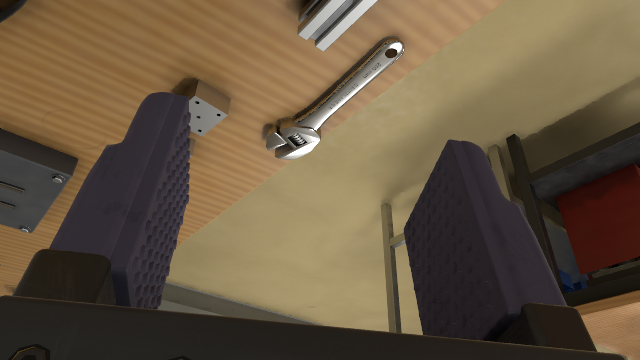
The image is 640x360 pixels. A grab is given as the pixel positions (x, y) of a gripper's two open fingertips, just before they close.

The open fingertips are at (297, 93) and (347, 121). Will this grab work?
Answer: Yes

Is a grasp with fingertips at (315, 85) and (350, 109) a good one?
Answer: Yes

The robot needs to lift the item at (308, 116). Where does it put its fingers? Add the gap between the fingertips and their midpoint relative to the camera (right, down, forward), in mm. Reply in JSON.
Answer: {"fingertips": [[315, 91], [344, 111]], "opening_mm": 44, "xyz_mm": [11, -84, 497]}

